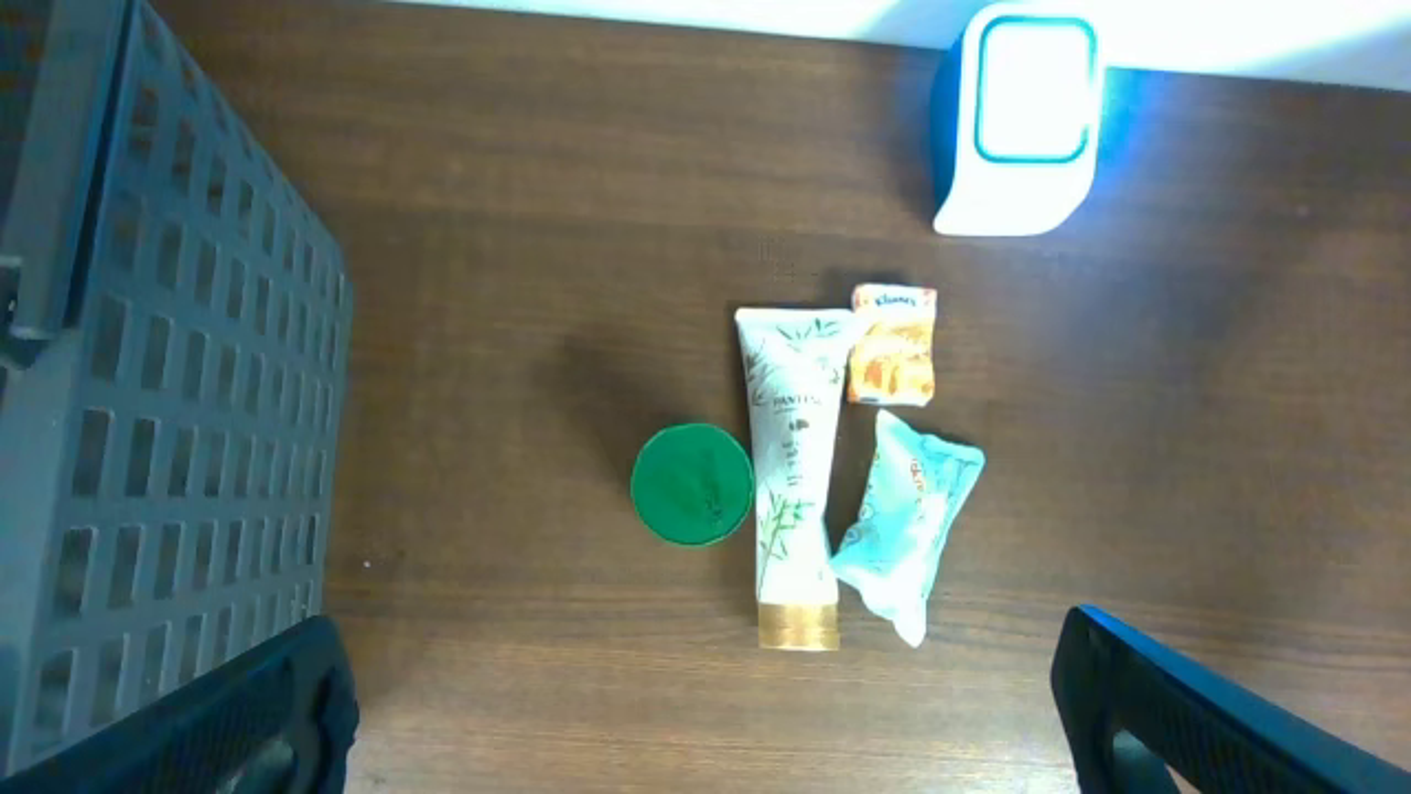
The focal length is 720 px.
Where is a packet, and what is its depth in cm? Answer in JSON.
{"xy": [922, 475], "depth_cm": 43.7}
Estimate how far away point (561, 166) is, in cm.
49.3
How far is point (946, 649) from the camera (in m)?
0.456
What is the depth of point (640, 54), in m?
0.509
